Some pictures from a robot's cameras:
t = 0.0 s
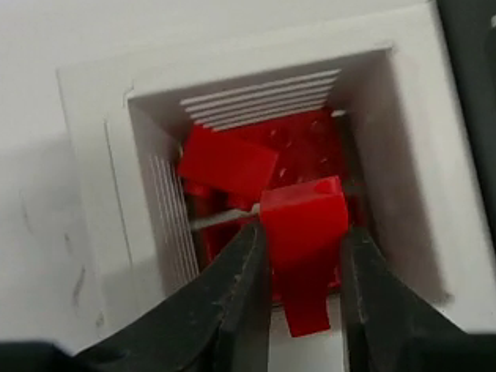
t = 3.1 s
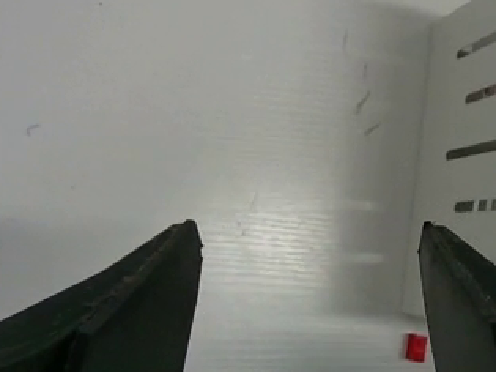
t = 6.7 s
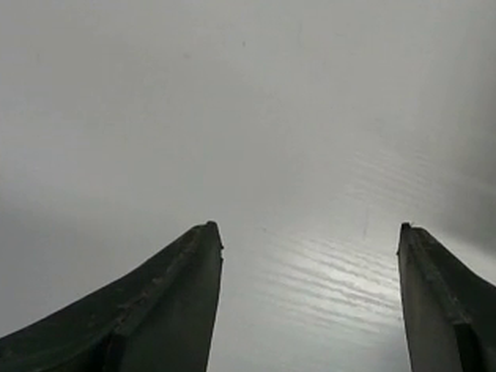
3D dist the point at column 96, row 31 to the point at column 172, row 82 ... 4.8 cm.
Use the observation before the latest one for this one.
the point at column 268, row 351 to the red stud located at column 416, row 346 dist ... 9.2 cm.
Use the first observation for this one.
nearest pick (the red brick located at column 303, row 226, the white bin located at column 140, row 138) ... The red brick.
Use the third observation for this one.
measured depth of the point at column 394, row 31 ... 36.7 cm.
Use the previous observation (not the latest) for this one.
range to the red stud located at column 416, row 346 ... 37.0 cm.
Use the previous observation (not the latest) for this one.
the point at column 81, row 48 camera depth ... 34.1 cm.
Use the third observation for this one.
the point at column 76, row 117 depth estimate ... 34.0 cm.
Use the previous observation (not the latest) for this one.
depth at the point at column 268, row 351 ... 35.2 cm.
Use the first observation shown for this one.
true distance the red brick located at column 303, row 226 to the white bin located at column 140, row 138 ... 6.4 cm.
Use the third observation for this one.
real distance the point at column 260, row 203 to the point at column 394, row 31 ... 13.5 cm.
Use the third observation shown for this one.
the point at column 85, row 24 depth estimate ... 34.6 cm.
